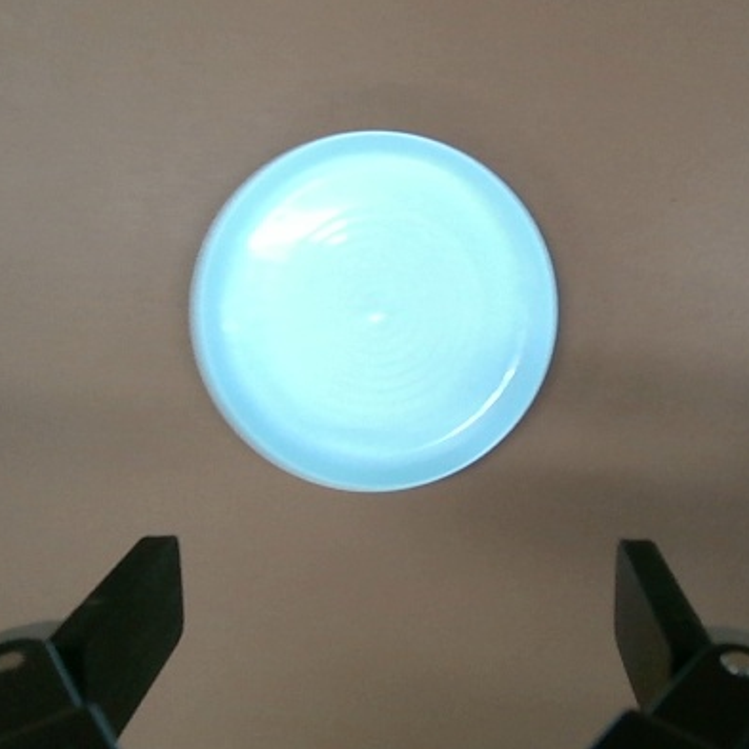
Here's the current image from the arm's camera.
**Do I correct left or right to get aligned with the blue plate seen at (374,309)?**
Easy: left.

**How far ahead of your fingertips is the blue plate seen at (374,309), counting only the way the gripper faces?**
About 0.235 meters.

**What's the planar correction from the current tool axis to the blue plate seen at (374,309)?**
Move the gripper 0.027 meters left and 0.037 meters up.

